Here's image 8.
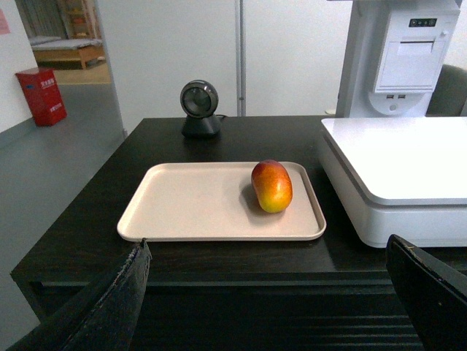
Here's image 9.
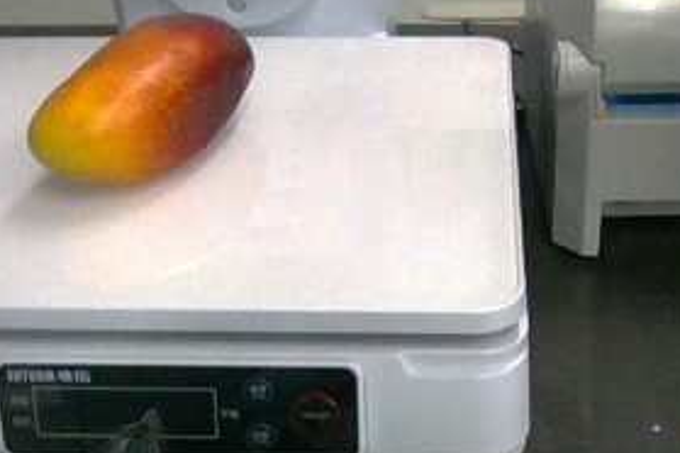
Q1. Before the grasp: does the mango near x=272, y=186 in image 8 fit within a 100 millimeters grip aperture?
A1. yes

